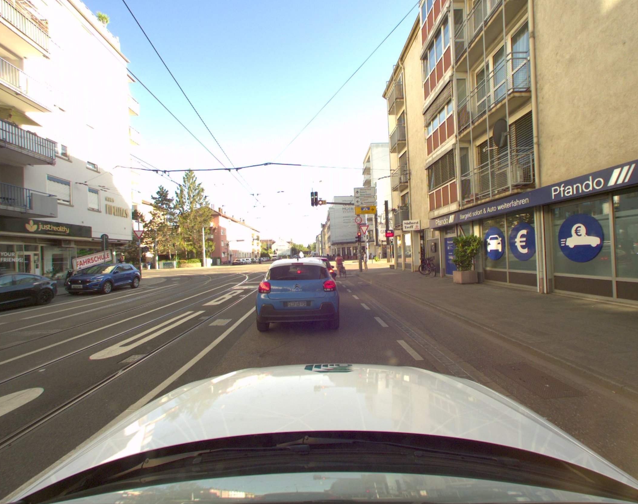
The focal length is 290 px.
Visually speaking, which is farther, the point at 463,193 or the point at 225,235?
the point at 225,235

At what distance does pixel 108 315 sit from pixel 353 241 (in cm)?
6740

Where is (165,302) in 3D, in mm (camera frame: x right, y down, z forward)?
(-5488, 1775, 10606)

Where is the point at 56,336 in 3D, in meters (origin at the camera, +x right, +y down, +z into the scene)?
(-5.48, 1.75, 6.22)

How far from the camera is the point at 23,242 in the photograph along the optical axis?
16.1 m

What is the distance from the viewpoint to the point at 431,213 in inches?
558

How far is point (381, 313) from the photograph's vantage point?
7.55m

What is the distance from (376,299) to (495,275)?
180 inches

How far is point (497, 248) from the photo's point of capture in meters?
10.3

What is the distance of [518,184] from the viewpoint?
8629mm

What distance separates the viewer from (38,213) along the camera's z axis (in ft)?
48.4

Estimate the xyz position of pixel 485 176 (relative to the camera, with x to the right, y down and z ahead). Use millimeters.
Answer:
(5647, -2511, 9776)

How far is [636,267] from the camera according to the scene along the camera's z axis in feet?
19.8

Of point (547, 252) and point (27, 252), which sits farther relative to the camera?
point (27, 252)

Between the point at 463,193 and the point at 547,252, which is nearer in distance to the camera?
the point at 547,252

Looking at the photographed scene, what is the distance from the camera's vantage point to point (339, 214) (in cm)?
7410

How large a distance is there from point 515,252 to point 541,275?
4.81ft

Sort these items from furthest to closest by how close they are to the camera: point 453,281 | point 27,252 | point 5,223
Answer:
point 27,252
point 5,223
point 453,281

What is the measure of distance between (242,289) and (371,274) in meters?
8.83

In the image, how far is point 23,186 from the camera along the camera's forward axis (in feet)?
51.4

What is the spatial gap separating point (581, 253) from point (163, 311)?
11341mm

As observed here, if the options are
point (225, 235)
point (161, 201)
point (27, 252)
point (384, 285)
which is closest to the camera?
point (384, 285)

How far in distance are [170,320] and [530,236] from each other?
34.3 feet
